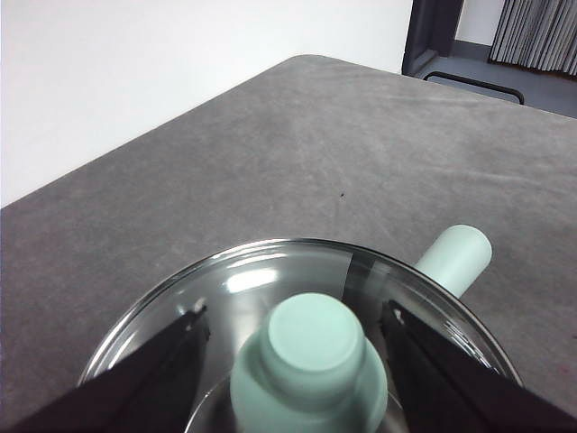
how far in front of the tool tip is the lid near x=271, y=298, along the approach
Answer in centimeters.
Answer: 7.0
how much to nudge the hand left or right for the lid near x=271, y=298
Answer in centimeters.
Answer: 1.3 left
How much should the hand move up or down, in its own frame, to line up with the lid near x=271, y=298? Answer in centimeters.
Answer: 3.7 down
